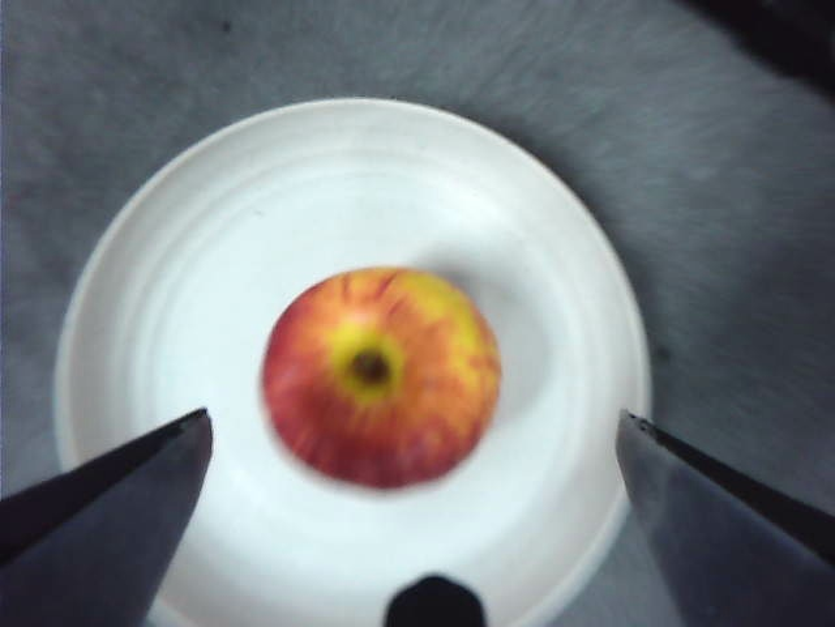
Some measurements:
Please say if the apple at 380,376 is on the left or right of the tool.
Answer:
left
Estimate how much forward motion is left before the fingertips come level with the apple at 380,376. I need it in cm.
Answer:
2 cm
